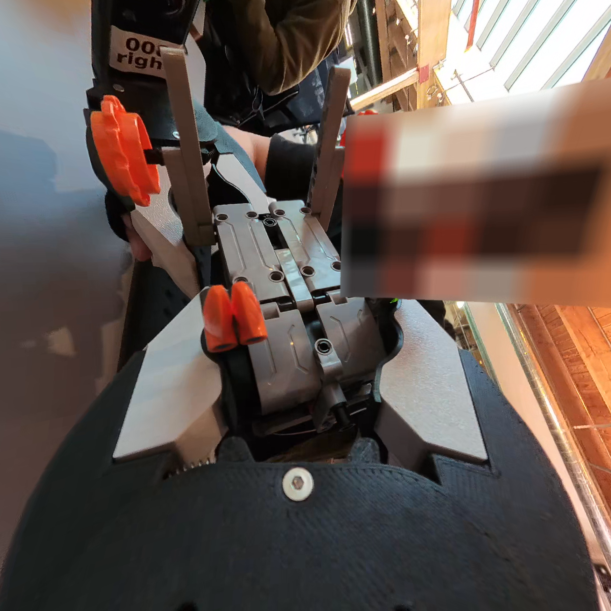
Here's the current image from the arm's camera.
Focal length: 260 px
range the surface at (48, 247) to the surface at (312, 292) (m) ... 0.235
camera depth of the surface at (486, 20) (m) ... 4.679
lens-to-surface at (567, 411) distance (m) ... 4.127
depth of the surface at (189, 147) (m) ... 0.111
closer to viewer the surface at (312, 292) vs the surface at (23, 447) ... surface at (312, 292)
